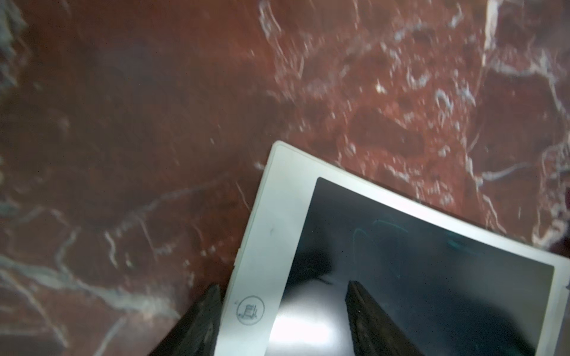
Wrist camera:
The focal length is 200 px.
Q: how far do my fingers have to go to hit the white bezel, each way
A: The move is 0.005 m right, 0.045 m up and 0.032 m forward.
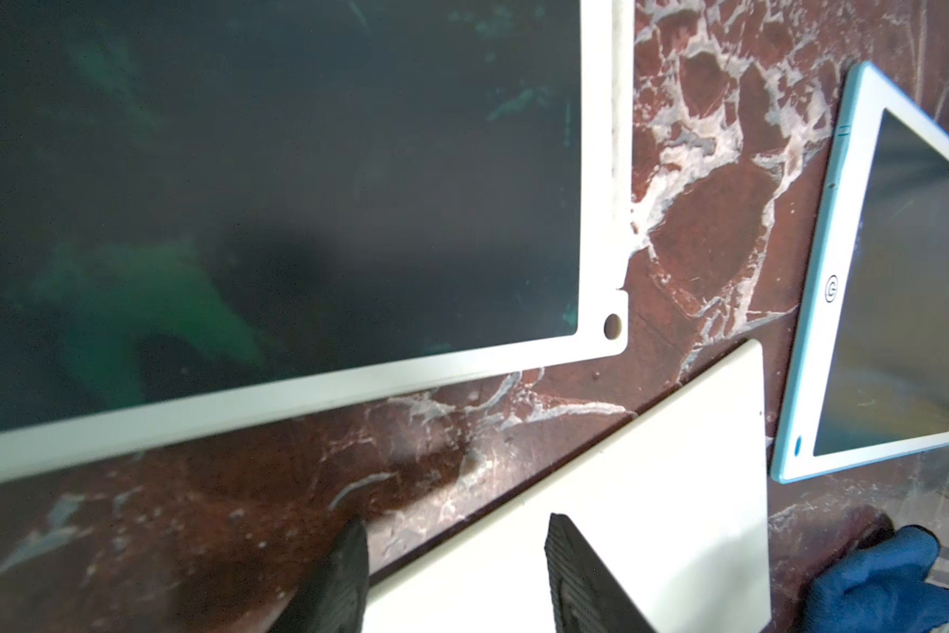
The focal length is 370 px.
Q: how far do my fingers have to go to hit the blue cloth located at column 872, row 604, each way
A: The move is 0.254 m right, 0.156 m down and 0.064 m forward.
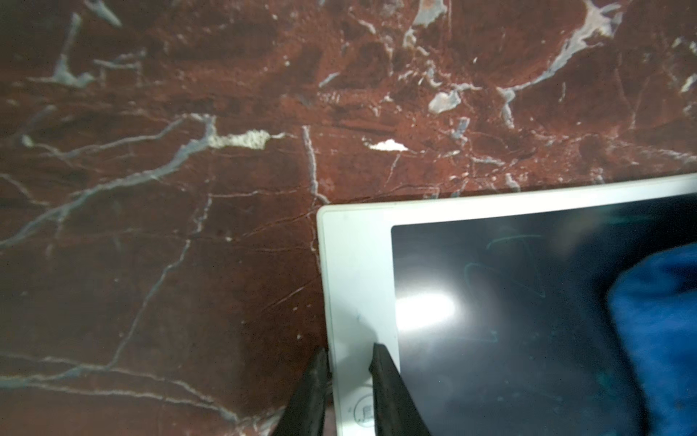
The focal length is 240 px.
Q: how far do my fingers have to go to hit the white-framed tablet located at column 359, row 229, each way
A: The move is 0.004 m right, 0.042 m up and 0.018 m forward.
